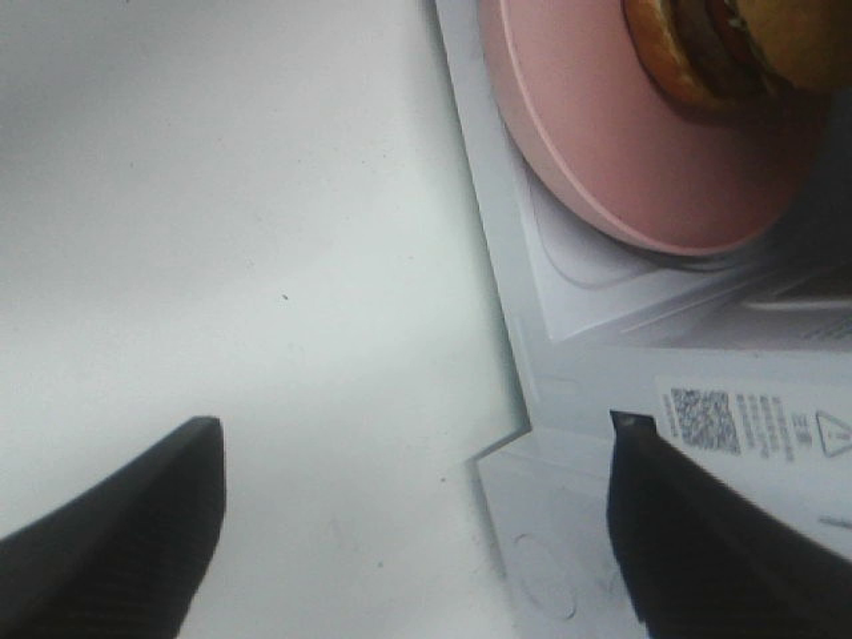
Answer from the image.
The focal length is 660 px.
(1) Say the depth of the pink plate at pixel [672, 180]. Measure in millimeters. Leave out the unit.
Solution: 287
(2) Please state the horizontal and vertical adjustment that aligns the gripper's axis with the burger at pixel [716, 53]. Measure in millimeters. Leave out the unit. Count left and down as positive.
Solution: [-120, -67]
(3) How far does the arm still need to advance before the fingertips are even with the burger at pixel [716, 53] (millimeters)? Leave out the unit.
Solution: 182
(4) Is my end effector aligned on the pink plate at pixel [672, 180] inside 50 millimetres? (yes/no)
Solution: No.
